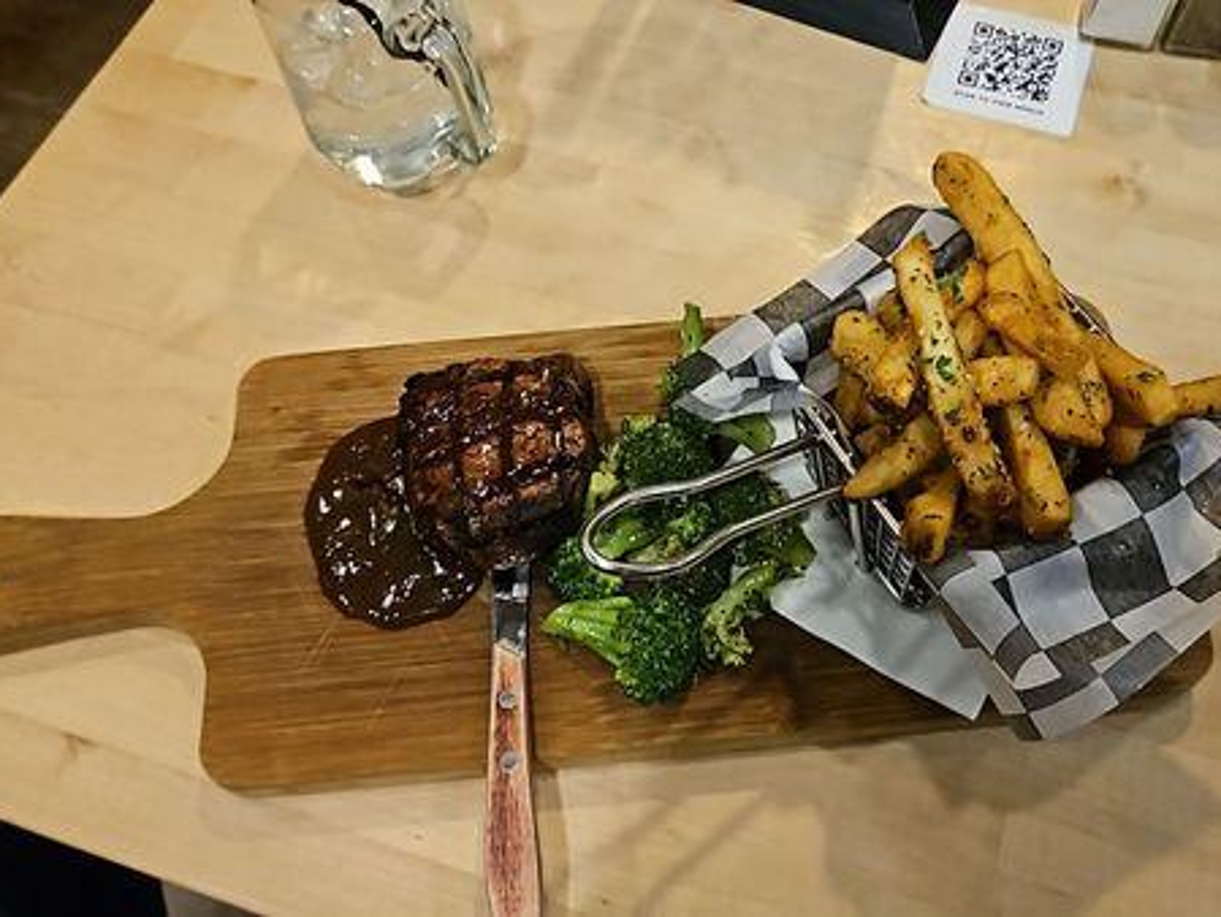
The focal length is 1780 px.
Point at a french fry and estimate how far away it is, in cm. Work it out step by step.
Location: (951, 381)
Endpoints: (904, 245), (991, 505)
Span in the image = √((991 − 904)² + (505 − 245)²) = 274 px
Actual span ≈ 8.5 cm
Distance = focal length × actual span / span in the image = 1780 × 8.5 / 274 = 55.2 cm
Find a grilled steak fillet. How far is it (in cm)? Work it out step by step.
Location: (497, 454)
Endpoints: (465, 549), (535, 359)
Span in the image = √((535 − 465)² + (549 − 359)²) = 202 px
Actual span ≈ 7.4 cm
Distance = focal length × actual span / span in the image = 1780 × 7.4 / 202 = 65.2 cm
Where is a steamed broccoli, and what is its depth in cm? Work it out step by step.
Location: (636, 641)
Endpoints: (554, 609), (698, 668)
Span in the image = √((698 − 554)² + (668 − 609)²) = 156 px
Actual span ≈ 5.4 cm
Distance = focal length × actual span / span in the image = 1780 × 5.4 / 156 = 61.6 cm
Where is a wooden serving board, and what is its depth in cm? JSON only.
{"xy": [332, 660], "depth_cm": 64.8}
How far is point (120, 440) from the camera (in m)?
0.719
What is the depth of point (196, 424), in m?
0.722
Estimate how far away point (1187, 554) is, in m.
0.570
